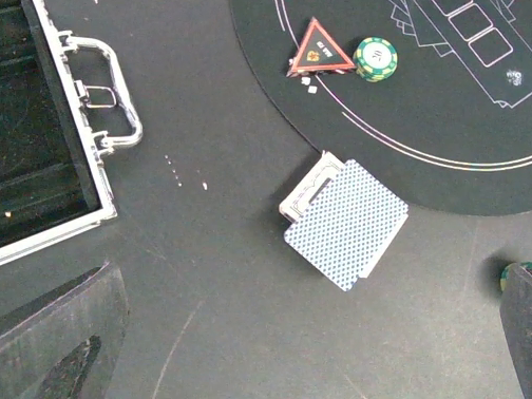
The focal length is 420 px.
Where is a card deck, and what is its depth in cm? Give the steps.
Location: (347, 222)
Edge pixels: (315, 266), (384, 186)
Span in pixels = √((384 - 315)² + (266 - 186)²) = 106 px
True span ≈ 8.6 cm
Depth = focal length · true span / span in pixels = 420 · 8.6 / 106 = 34.1 cm
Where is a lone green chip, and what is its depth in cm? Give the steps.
Location: (376, 58)
Edge pixels: (356, 50), (395, 70)
Span in pixels = √((395 - 356)² + (70 - 50)²) = 44 px
True span ≈ 4.2 cm
Depth = focal length · true span / span in pixels = 420 · 4.2 / 44 = 40.1 cm
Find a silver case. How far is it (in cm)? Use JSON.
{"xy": [15, 135], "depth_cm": 32.4}
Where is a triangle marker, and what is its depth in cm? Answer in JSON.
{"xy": [321, 51], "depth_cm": 39.6}
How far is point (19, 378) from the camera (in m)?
0.061
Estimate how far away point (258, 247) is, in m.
0.342
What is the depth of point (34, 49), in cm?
32.8
